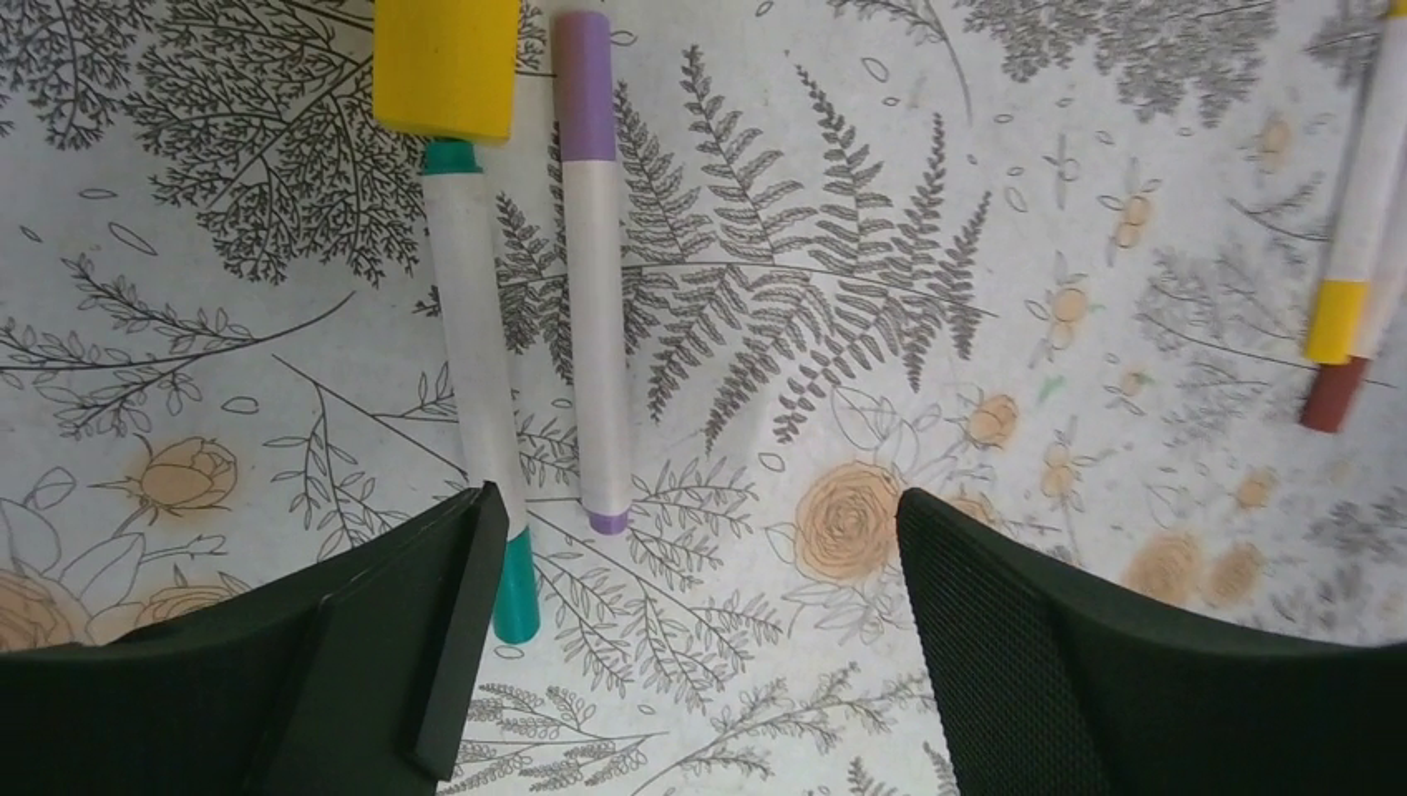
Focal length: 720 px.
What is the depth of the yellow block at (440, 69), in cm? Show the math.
Actual size ≈ 2.5 cm
Opposite edges: (373, 67), (512, 72)
Size in the image = sqrt((512 - 373)^2 + (72 - 67)^2) = 139 px
Distance = focal length * actual size / size in the image = 720 * 2.5 / 139 = 12.9 cm
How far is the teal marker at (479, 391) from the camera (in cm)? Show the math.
Actual size ≈ 1.2 cm
Opposite edges: (457, 394), (510, 388)
Size in the image = sqrt((510 - 457)^2 + (394 - 388)^2) = 53 px
Distance = focal length * actual size / size in the image = 720 * 1.2 / 53 = 16.3 cm
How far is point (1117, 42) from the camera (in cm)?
20.7
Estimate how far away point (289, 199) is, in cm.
15.1
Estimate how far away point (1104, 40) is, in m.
0.206
